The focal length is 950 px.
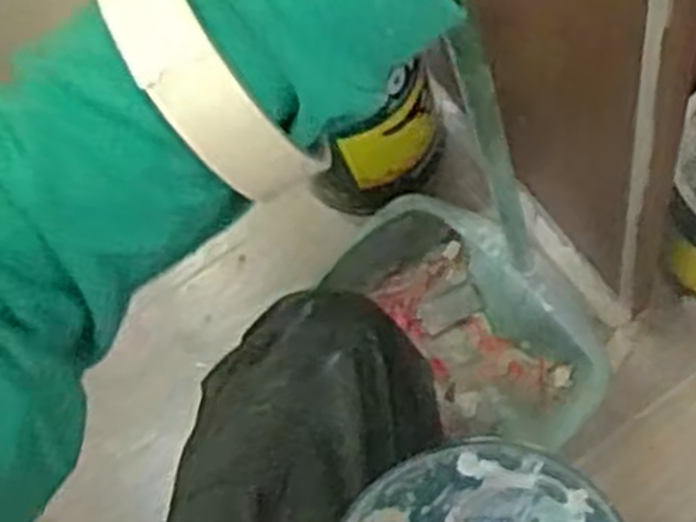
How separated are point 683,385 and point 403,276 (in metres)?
0.310

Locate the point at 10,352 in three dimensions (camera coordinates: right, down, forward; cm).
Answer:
(-9.9, 3.1, 33.0)

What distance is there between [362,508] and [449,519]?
0.154 ft

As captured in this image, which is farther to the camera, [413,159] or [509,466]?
[413,159]

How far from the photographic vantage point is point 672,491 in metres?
0.887

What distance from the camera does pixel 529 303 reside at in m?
0.900

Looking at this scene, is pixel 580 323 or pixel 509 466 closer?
pixel 509 466

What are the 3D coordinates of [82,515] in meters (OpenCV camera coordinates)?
(-0.245, 0.250, 0.988)

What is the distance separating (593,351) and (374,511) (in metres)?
0.405

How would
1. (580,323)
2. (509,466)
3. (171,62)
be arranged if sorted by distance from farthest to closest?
(580,323) > (509,466) > (171,62)

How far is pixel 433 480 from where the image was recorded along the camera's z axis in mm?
517

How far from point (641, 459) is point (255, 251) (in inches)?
17.83

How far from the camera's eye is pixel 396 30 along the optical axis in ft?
1.024

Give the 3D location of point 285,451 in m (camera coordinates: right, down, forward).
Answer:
(-0.041, 0.136, 0.692)

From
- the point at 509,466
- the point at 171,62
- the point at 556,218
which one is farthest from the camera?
the point at 556,218

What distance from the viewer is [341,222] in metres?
1.067

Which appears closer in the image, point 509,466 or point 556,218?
point 509,466

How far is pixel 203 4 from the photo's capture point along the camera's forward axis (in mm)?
314

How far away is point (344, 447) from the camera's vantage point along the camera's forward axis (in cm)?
71.4

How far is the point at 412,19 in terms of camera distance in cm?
31.0

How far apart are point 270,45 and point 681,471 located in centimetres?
72.8

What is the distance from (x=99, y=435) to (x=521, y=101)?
518 millimetres

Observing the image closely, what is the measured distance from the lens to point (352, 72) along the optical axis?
0.318m
